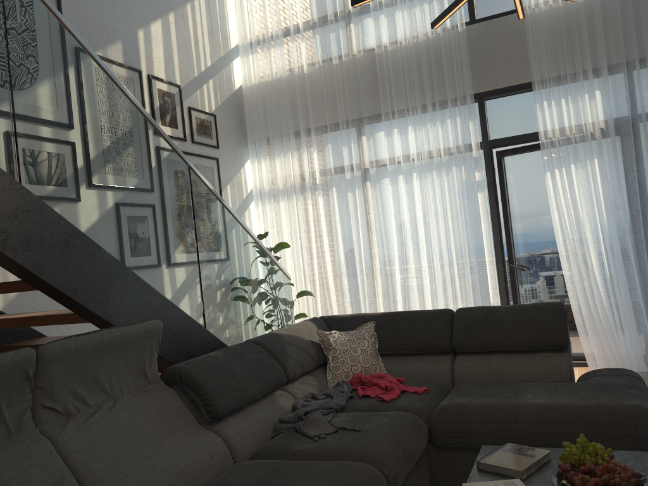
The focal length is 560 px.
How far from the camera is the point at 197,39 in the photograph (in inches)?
209

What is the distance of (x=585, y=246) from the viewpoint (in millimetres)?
4418

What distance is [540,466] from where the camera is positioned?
6.65 feet

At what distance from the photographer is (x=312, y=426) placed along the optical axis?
2.51 metres

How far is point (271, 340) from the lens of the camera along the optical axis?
125 inches

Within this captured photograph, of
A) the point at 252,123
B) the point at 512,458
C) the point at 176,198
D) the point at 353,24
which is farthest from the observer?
the point at 252,123

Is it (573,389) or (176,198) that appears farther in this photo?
(176,198)

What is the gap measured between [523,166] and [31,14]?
4.18 metres

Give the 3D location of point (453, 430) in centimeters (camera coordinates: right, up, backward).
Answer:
(60, -88, -262)

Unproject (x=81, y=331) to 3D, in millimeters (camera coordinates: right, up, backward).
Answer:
(-1614, -591, -3732)

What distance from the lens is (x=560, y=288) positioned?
5023 mm

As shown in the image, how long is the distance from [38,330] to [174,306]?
1.22m

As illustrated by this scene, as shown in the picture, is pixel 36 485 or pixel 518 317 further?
pixel 518 317

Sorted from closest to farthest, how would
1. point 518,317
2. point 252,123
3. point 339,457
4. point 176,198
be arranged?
point 339,457 → point 176,198 → point 518,317 → point 252,123

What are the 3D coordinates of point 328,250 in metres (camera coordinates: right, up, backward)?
(0.05, -0.08, -5.47)

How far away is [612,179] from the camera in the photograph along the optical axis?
176 inches

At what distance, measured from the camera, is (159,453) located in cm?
212

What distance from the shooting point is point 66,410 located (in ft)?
6.63

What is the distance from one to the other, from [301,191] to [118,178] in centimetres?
315

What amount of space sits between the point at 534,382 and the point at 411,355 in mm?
734

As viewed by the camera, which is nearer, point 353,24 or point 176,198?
point 176,198

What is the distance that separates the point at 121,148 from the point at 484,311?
2.25m

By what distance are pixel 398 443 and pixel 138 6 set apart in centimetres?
402
